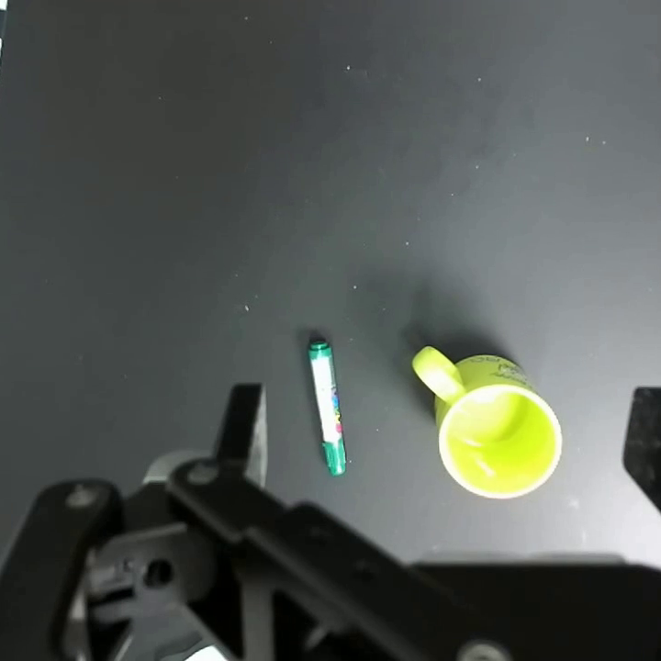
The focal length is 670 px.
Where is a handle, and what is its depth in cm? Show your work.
Location: (439, 375)
Edge pixels: (417, 352), (458, 393)
Span in pixels = sqrt((458 - 417)^2 + (393 - 352)^2) = 58 px
True span: about 4.4 cm
Distance = focal length * true span / span in pixels = 670 * 4.4 / 58 = 50.8 cm
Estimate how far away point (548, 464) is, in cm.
48.3
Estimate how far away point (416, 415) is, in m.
0.583
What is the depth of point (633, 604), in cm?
8.8
